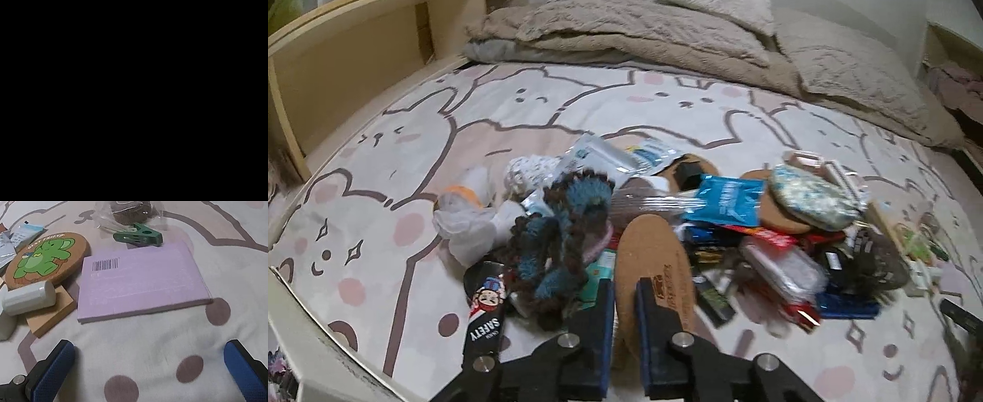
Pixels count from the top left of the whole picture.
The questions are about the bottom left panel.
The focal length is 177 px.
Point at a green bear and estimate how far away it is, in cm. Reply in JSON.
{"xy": [49, 259], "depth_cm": 15.0}
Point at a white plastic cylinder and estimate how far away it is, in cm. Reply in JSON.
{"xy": [30, 296], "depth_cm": 10.7}
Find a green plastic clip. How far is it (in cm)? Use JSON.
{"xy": [140, 237], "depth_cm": 15.9}
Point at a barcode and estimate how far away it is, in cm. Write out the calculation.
Pixel: (105, 264)
Opposite edges: (92, 266), (118, 262)
Span in pixels = sqrt((118 - 92)^2 + (266 - 262)^2) = 26 px
Real span ≈ 2.2 cm
Depth = focal length * real span / span in pixels = 177 * 2.2 / 26 = 15.0 cm
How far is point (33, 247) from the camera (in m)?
0.169
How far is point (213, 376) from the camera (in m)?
0.088
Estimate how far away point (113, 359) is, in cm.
9.9
